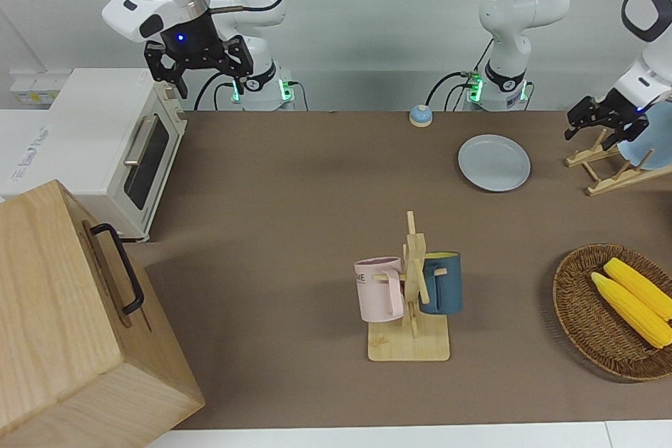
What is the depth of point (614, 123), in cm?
87.4
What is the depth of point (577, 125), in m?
0.89
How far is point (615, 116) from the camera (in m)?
0.86
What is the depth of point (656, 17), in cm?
71.8
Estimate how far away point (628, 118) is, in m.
0.83
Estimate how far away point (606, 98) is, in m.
0.84
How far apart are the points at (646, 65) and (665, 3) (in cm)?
9.9
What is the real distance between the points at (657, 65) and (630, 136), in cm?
19.5
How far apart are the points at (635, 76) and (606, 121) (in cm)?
12.4
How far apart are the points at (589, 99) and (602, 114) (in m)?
0.04
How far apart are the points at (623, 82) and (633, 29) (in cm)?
9.9
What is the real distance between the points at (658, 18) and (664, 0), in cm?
2.8
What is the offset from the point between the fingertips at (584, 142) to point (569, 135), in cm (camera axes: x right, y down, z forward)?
-4.3, -1.2, -2.6
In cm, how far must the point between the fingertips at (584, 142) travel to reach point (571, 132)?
5.5
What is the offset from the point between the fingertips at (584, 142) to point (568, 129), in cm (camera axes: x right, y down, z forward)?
-4.7, -2.4, -2.7
